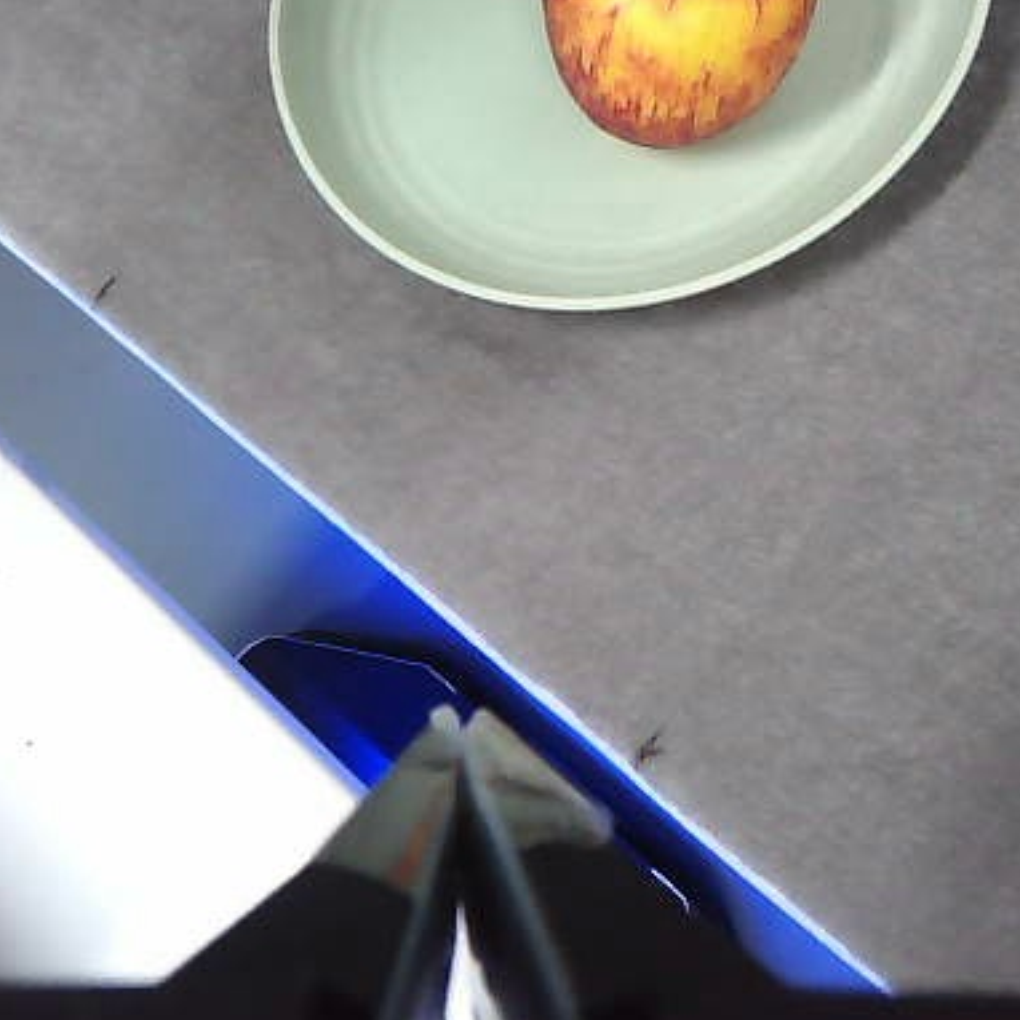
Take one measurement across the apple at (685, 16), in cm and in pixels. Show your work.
Actual size ~ 6.5 cm
Edges: (546, 16), (813, 16)
Apparent size = 813 - 546 = 267 px
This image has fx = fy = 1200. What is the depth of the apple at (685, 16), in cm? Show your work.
Depth = focal length * actual size / apparent size = 1200 * 6.5 / 267 = 29.2 cm
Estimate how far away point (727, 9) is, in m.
0.28
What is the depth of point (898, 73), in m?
0.33
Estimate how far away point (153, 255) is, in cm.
38.2
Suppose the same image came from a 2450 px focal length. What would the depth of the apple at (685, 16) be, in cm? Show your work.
Depth = focal length * actual size / apparent size = 2450 * 6.5 / 267 = 59.6 cm
